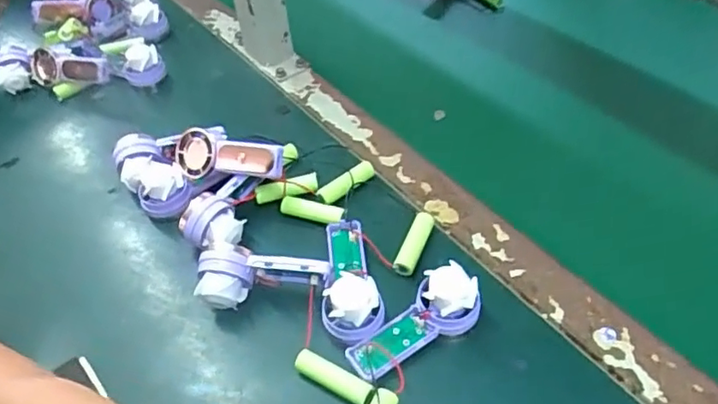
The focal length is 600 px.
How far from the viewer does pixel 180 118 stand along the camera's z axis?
63.1 cm

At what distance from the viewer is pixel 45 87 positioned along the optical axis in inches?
24.98

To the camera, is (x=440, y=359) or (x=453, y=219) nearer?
(x=440, y=359)

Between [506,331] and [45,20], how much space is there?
632 mm

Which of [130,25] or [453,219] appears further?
[130,25]

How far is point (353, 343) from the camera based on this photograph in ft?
1.243

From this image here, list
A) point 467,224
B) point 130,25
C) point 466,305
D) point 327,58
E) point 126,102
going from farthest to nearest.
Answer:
point 327,58 > point 130,25 > point 126,102 > point 467,224 > point 466,305

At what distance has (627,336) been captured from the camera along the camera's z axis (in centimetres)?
37.8

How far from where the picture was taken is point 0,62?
0.633 metres

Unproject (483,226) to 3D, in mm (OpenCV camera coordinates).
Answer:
(93, 18, 447)

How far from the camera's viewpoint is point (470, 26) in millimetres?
668

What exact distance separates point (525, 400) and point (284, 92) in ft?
1.244

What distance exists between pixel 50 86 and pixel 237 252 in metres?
0.370

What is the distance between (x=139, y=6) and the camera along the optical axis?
0.711 metres

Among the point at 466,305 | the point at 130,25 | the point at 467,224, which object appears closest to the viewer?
the point at 466,305

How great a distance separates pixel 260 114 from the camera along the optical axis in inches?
23.19

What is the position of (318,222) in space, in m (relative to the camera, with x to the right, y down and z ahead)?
(-0.031, 0.016, 0.466)

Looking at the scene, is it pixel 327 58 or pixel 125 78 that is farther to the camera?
pixel 327 58

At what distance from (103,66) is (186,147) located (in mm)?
212

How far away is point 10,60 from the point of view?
0.633 meters

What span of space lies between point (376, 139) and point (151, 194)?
197 millimetres

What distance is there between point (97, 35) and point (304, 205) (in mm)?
385

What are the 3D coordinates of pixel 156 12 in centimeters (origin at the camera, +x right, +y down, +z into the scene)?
(-24.1, -22.5, 69.9)
